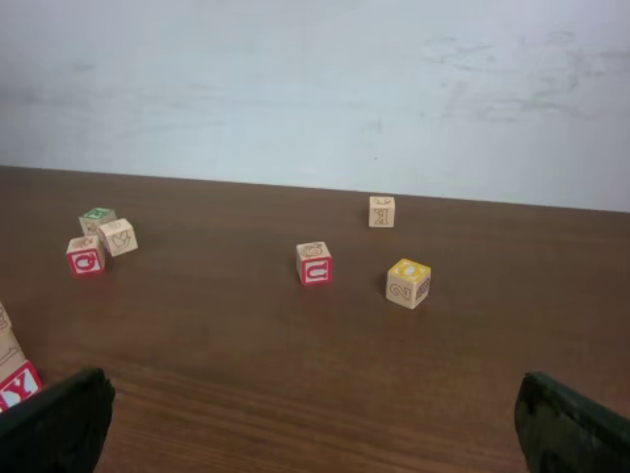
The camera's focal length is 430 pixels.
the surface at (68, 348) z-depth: 13.8 inches.
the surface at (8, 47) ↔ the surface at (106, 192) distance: 10.9 inches.
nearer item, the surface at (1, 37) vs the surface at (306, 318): The surface at (306, 318).
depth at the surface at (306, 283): 16.8 inches.
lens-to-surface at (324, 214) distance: 22.3 inches.
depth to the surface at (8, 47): 25.7 inches.
